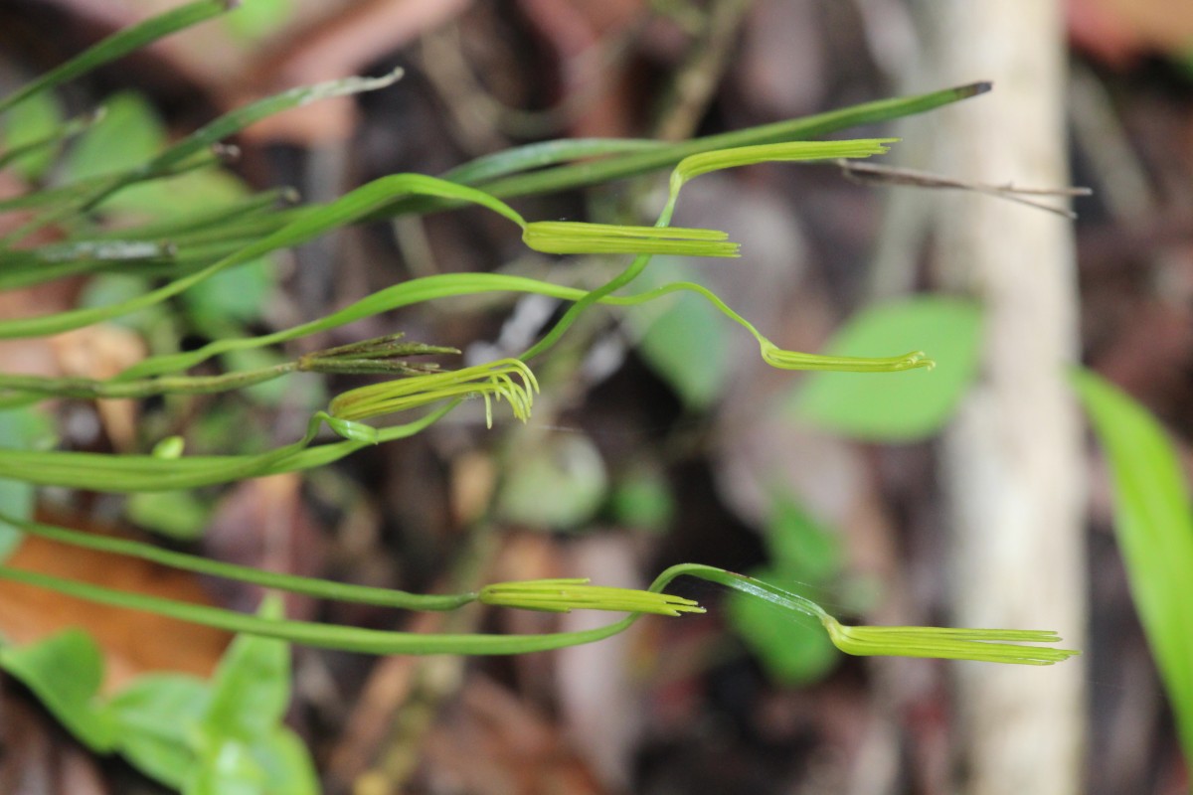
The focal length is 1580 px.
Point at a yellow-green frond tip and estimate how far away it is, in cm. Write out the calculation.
Pixel: (947, 644)
Edges: (828, 634), (1076, 651)
Size in the image = √((1076 - 828)² + (651 - 634)²) = 249 px
True size ≈ 3.2 cm
Distance from the camera = focal length × true size / size in the image = 1580 × 3.2 / 249 = 20.3 cm
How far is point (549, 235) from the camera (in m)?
0.200
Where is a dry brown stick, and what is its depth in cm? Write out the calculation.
Pixel: (955, 184)
Edges: (836, 162), (1092, 193)
Size in the image = √((1092 - 836)² + (193 - 162)²) = 258 px
True size ≈ 4.2 cm
Distance from the camera = focal length × true size / size in the image = 1580 × 4.2 / 258 = 25.7 cm
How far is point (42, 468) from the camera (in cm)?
25.1
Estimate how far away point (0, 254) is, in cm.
27.3
